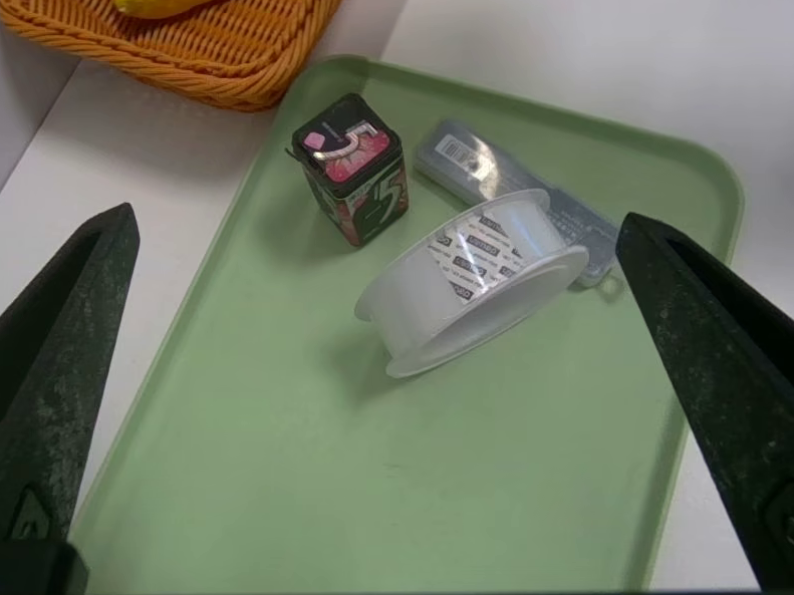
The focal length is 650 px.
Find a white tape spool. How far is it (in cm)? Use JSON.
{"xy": [476, 281], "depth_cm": 26.0}
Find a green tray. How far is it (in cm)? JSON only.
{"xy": [295, 447], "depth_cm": 34.5}
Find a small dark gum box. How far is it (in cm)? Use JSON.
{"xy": [353, 169], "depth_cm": 30.5}
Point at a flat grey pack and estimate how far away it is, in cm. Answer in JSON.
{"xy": [495, 176], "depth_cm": 36.3}
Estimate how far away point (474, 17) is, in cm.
42.3
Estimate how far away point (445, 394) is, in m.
0.340
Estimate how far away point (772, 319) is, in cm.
9.0
